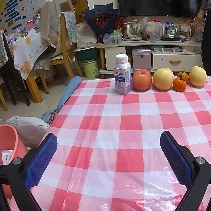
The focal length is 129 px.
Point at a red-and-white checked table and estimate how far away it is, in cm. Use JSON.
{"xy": [131, 128], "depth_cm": 31.3}
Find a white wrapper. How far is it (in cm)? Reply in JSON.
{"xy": [7, 156], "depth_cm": 30.1}
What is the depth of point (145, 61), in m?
1.367
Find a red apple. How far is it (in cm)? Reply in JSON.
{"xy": [142, 80], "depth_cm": 42.6}
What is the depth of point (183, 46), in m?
1.275
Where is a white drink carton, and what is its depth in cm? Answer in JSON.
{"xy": [122, 75], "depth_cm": 40.4}
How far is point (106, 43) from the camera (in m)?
1.356
